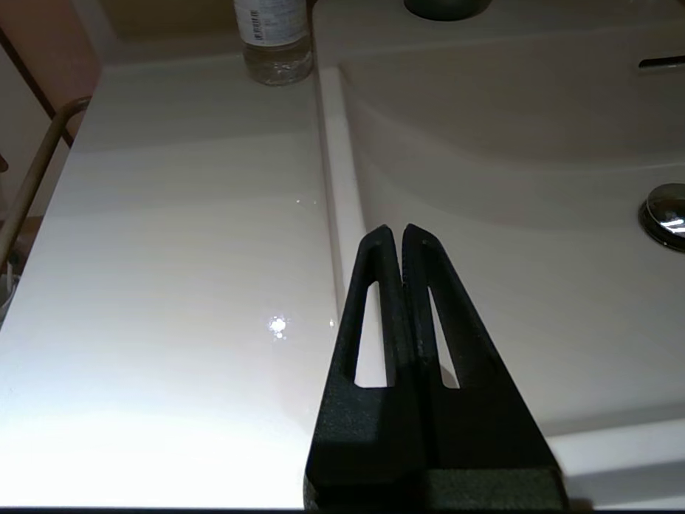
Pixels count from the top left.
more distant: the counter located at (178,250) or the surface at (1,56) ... surface at (1,56)
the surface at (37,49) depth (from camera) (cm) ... 55.9
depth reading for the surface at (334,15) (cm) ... 46.2
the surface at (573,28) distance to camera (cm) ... 40.9
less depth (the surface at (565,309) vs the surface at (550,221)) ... surface at (565,309)
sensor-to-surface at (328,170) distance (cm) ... 31.8
